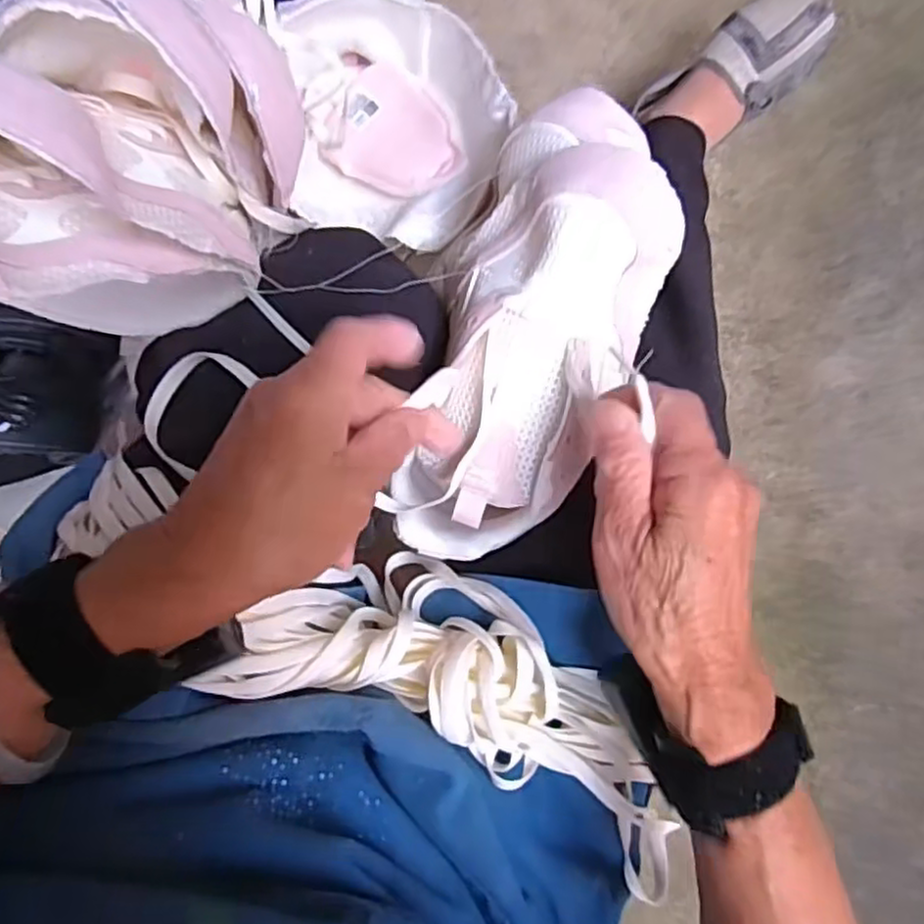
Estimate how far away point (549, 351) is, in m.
0.34
